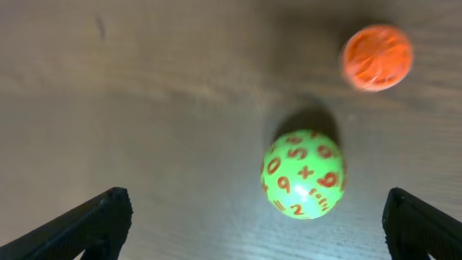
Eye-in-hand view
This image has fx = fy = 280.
Q1. Asked which side of the orange spoked round toy the ball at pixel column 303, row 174 is on, which answer would be a lie, right or left?
A1. Right

Q2. Taking horizontal pixel position as a number rising toward the right, does the ball score lower than the orange spoked round toy?
A2. Yes

